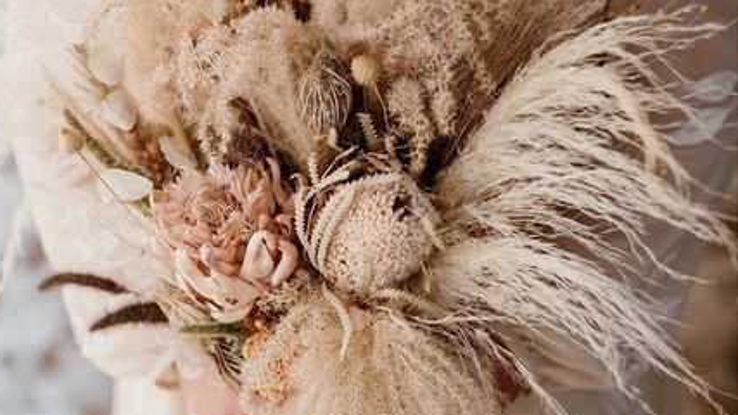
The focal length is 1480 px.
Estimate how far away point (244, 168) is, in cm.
95.7
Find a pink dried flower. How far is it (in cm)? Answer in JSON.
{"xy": [229, 236], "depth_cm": 93.7}
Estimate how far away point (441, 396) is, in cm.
91.7
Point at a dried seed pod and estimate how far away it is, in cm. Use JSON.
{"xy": [374, 234], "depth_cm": 90.9}
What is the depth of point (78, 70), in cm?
97.7
